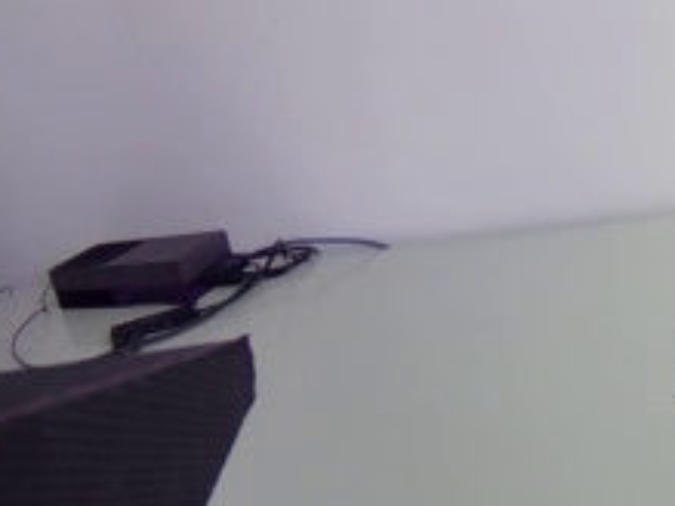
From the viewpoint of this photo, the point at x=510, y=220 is 80 centimeters away.
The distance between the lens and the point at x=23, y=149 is 105 centimeters.
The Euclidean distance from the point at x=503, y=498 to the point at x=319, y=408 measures 19 centimeters.
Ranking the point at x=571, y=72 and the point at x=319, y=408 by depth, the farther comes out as the point at x=571, y=72.
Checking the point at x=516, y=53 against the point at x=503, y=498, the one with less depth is the point at x=503, y=498.
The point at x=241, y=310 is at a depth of 77 centimeters.
